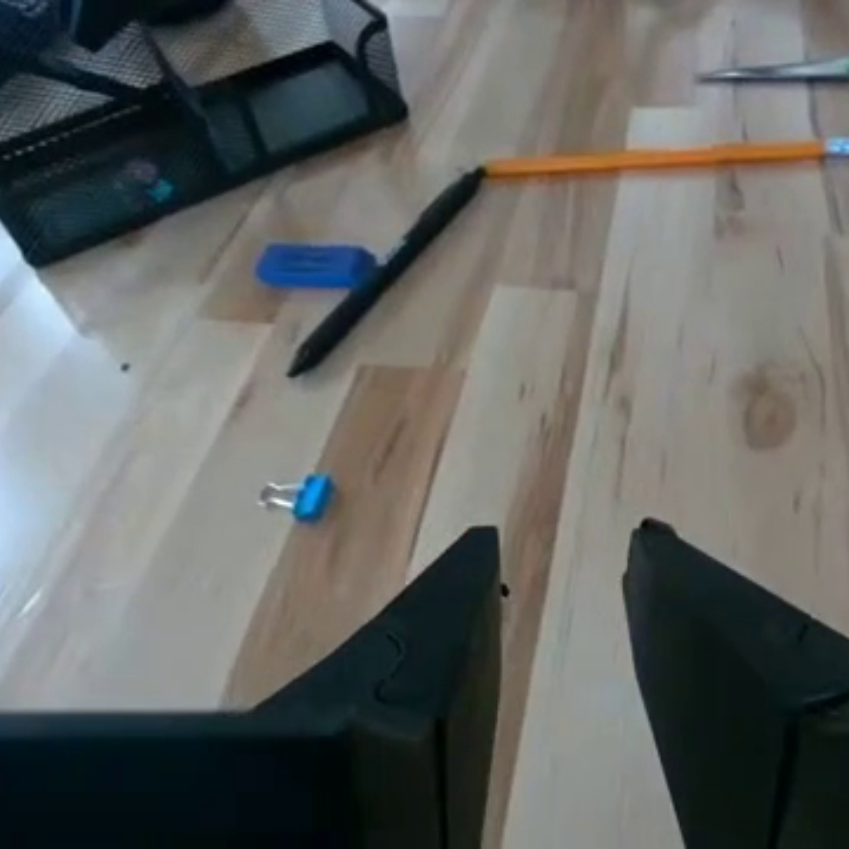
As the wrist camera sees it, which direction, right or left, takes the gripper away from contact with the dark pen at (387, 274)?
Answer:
Right.
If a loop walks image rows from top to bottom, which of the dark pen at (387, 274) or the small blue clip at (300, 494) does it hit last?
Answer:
The small blue clip.
